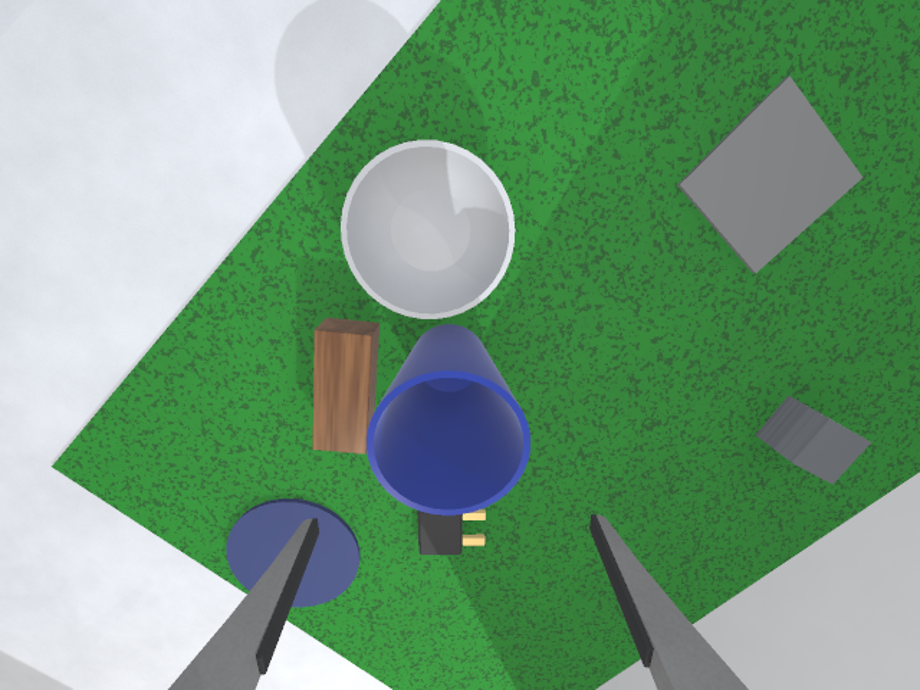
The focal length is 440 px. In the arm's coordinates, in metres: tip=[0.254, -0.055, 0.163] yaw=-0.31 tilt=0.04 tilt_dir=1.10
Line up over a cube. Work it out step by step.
Cube: pixel (812, 440)
Spot straight below the gripper: (451, 343)
Error right in the image: about 0.221 m
Error up in the image: about -0.056 m
Image right, in the arm's axes = (cos(yaw), sin(yaw)) = (cos(-0.31), sin(-0.31)) = (0.952, -0.305)
Image up, in the arm's axes = (-sin(yaw), cos(yaw)) = (0.305, 0.952)
Move = error right * image right + error up * image up = 0.221 * (0.952, -0.305) + (-0.056) * (0.305, 0.952) = (0.193, -0.121) m
Target = tip + move = (0.254, -0.055) + (0.193, -0.121) = (0.447, -0.176) m
Length of the move = sqrt(0.193^2 + (-0.121)^2) = 0.228 m
Lined up before the move (within 0.02 m)? 0.228 >= 0.02, so no
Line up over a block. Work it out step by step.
Block: pixel (344, 384)
Spot straight below the gripper: (451, 343)
Error right in the image: about -0.064 m
Error up in the image: about -0.016 m
Image right, in the arm's axes = (cos(yaw), sin(yaw)) = (cos(-0.31), sin(-0.31)) = (0.952, -0.305)
Image up, in the arm's axes = (-sin(yaw), cos(yaw)) = (0.305, 0.952)
Move = error right * image right + error up * image up = -0.064 * (0.952, -0.305) + (-0.016) * (0.305, 0.952) = (-0.066, 0.004) m
Target = tip + move = (0.254, -0.055) + (-0.066, 0.004) = (0.188, -0.051) m
Length of the move = sqrt((-0.066)^2 + 0.004^2) = 0.066 m
Lined up before the move (within 0.02 m)? 0.066 >= 0.02, so no
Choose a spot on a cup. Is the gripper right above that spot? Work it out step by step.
Cup: pixel (449, 427)
Spot straight below the gripper: (451, 343)
Error right in the image: about -0.003 m
Error up in the image: about -0.037 m
Image right, in the arm's axes = (cos(yaw), sin(yaw)) = (cos(-0.31), sin(-0.31)) = (0.952, -0.305)
Image up, in the arm's axes = (-sin(yaw), cos(yaw)) = (0.305, 0.952)
Move = error right * image right + error up * image up = -0.003 * (0.952, -0.305) + (-0.037) * (0.305, 0.952) = (-0.014, -0.034) m
Target = tip + move = (0.254, -0.055) + (-0.014, -0.034) = (0.240, -0.089) m
Length of the move = sqrt((-0.014)^2 + (-0.034)^2) = 0.037 m
Lined up (within 0.02 m)? 0.037 >= 0.02, so no
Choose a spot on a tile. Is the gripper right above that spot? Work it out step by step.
Tile: pixel (771, 176)
Spot straight below the gripper: (451, 343)
Error right in the image: about 0.184 m
Error up in the image: about 0.098 m
Image right, in the arm's axes = (cos(yaw), sin(yaw)) = (cos(-0.31), sin(-0.31)) = (0.952, -0.305)
Image up, in the arm's axes = (-sin(yaw), cos(yaw)) = (0.305, 0.952)
Move = error right * image right + error up * image up = 0.184 * (0.952, -0.305) + 0.098 * (0.305, 0.952) = (0.205, 0.037) m
Target = tip + move = (0.254, -0.055) + (0.205, 0.037) = (0.459, -0.018) m
Length of the move = sqrt(0.205^2 + 0.037^2) = 0.208 m
Lined up (within 0.02 m)? 0.208 >= 0.02, so no
